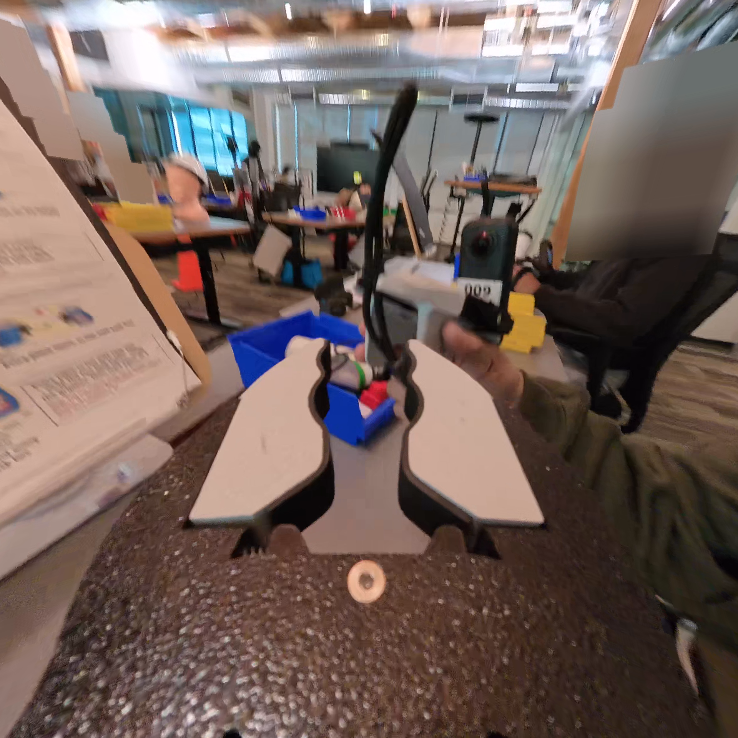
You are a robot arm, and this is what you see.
Prompt: distance camera pixel x=15, y=168
Round it.
Response: 30 centimetres

Prompt: Please report the distance between the lens and pixel x=112, y=52. Round it.
Response: 500 centimetres

Prompt: Where along the depth axis is pixel x=5, y=688, counting from the camera? Round it.
Response: 23 centimetres

Prompt: What's the camera's distance to pixel x=615, y=411? Round it.
Response: 101 centimetres

Prompt: Can you estimate how far pixel x=254, y=220 is from pixel x=637, y=544? Round it.
Response: 441 centimetres

Prompt: How far back from the lens is pixel x=254, y=220? Round it.
Response: 385 centimetres

Prompt: What distance is pixel x=637, y=544 from the camera at? Round it.
Response: 30 centimetres

Prompt: Depth of pixel x=90, y=394 from the viewer? Round it.
Response: 30 centimetres

